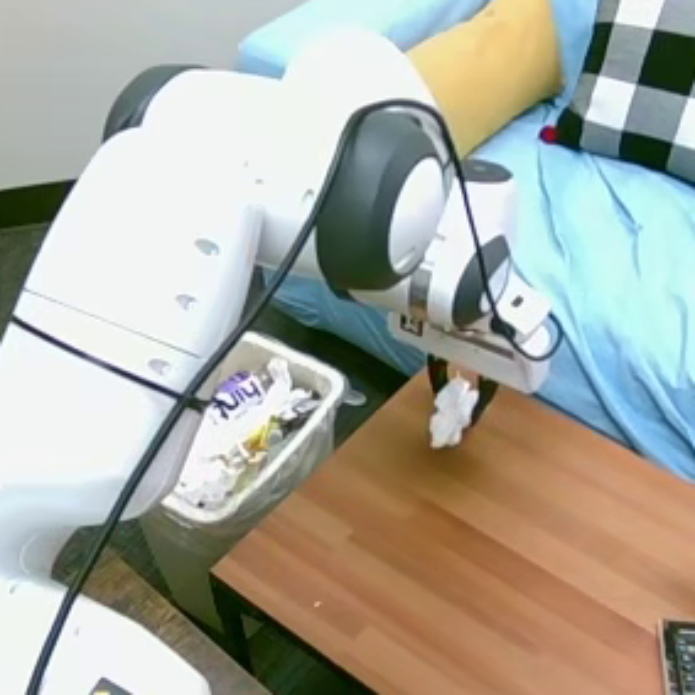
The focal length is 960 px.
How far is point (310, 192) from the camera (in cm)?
52.7
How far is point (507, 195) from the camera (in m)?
0.95
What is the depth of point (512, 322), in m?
1.02
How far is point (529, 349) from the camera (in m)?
1.04
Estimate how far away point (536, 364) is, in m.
1.05
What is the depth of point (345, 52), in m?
0.61
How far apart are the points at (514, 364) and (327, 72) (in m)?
0.52
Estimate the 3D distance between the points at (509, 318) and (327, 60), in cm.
46.1
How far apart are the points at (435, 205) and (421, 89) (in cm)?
12.7
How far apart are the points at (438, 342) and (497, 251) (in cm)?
21.1
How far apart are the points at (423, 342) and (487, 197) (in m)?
0.24
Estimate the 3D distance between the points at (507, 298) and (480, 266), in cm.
13.6
